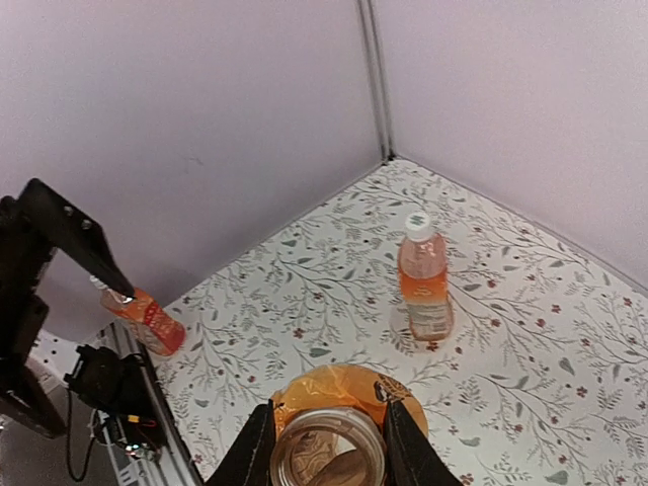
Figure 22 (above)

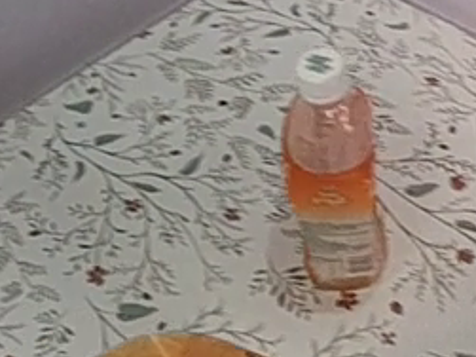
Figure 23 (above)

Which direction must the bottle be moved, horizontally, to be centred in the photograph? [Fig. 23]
Left.
